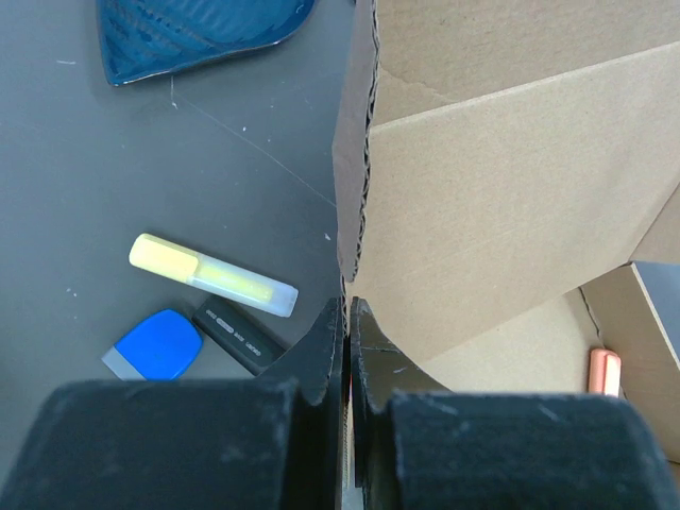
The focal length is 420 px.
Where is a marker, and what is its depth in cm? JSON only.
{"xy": [156, 255], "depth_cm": 27.8}
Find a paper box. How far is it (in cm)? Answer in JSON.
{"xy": [508, 164], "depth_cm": 17.8}
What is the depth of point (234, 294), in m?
0.29
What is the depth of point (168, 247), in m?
0.28
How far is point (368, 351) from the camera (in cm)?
9.6
